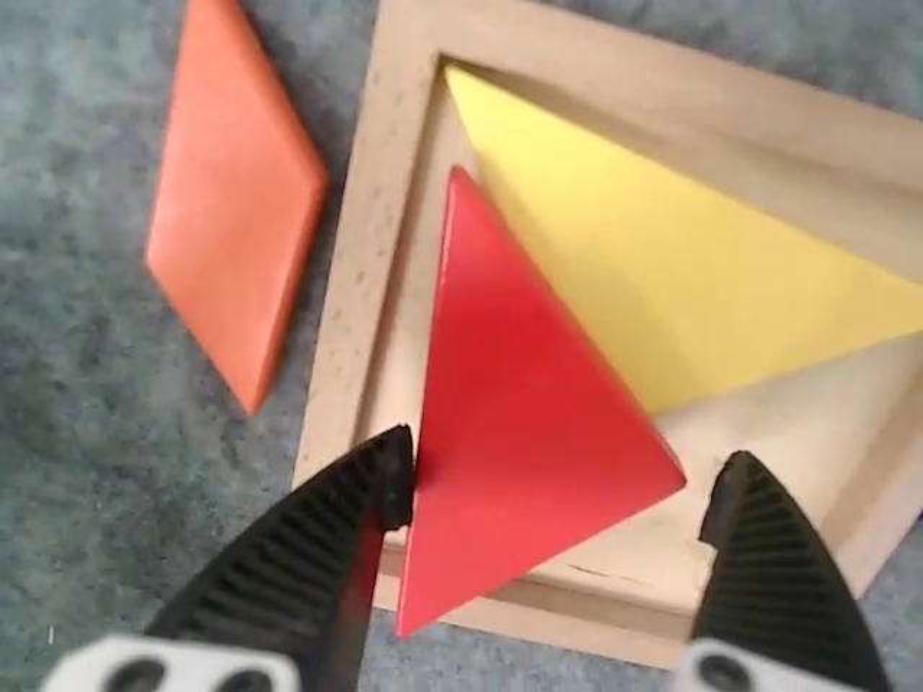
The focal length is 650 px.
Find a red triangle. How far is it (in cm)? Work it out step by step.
Location: (540, 450)
Edges: (424, 400), (653, 427)
Span in the image = √((653 − 424)² + (427 − 400)²) = 231 px
Actual span ≈ 3.8 cm
Depth = focal length × actual span / span in the image = 650 × 3.8 / 231 = 10.7 cm
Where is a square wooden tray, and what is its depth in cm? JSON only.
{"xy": [828, 162], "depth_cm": 10.6}
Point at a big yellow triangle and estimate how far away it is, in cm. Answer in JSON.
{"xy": [703, 296], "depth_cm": 11.6}
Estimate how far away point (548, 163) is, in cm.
10.8
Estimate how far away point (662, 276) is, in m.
0.12
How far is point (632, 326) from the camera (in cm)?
11.9
